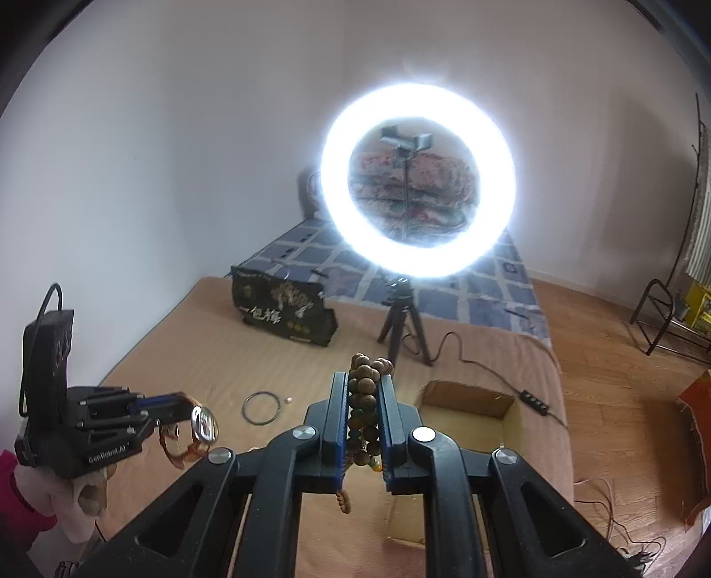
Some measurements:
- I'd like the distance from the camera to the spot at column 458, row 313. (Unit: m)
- I'd estimate 0.670 meters.
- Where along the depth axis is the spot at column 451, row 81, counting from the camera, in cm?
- Somewhere near 105.7 centimeters.
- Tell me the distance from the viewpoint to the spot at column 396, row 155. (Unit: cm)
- Maybe 32.0 centimeters.
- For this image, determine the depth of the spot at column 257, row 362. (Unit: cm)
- 50.8 centimeters or so.
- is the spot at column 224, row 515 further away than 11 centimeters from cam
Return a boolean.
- false
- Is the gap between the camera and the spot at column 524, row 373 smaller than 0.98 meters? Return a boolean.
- true
